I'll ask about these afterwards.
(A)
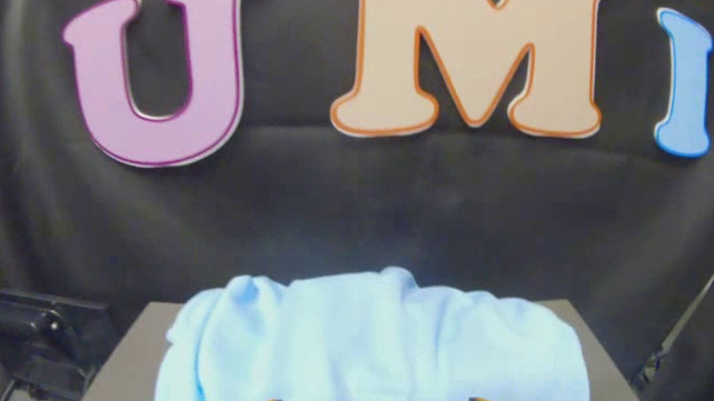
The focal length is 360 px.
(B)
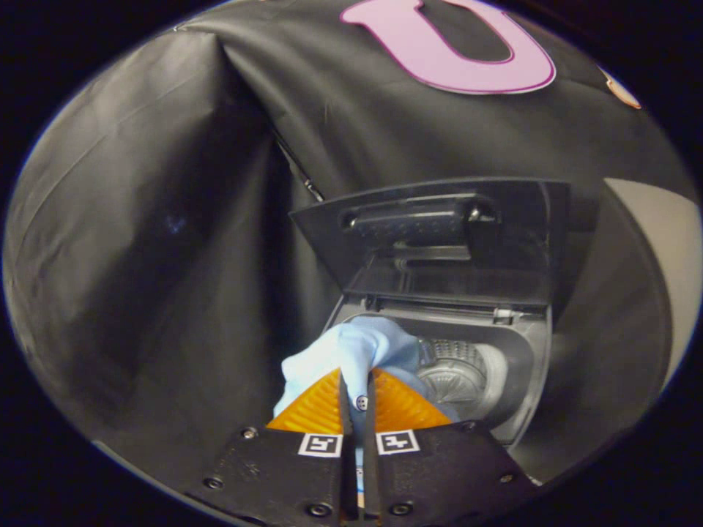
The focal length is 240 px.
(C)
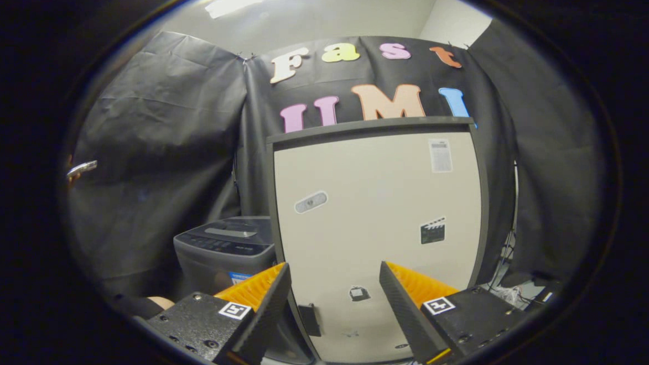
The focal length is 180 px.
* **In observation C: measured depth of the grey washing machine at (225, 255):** 0.294 meters
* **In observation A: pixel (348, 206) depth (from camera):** 0.427 meters
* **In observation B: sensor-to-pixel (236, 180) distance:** 0.403 meters
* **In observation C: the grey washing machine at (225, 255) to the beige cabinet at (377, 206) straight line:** 0.306 meters
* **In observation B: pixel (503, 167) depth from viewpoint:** 0.293 meters
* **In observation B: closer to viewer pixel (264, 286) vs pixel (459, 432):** pixel (459, 432)
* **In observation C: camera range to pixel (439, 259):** 0.218 meters
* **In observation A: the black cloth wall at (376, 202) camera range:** 0.423 meters
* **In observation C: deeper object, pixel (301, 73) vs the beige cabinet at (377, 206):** pixel (301, 73)
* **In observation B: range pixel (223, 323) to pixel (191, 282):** 0.104 meters
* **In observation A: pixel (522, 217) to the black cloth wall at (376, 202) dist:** 0.183 meters
